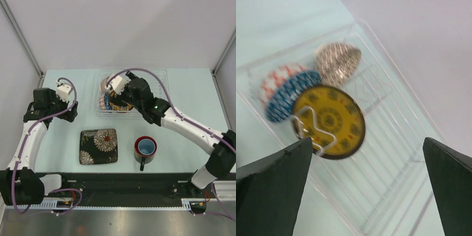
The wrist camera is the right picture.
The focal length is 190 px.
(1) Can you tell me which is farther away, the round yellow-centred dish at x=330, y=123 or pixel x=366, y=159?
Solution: pixel x=366, y=159
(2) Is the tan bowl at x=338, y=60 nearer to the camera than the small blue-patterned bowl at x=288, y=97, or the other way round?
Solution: the small blue-patterned bowl
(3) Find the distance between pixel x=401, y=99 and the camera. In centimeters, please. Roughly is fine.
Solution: 58 cm
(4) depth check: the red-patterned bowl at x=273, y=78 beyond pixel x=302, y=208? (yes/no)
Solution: no
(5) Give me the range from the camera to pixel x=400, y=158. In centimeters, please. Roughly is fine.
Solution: 52 cm
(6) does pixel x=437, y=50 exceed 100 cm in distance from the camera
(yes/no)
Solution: no
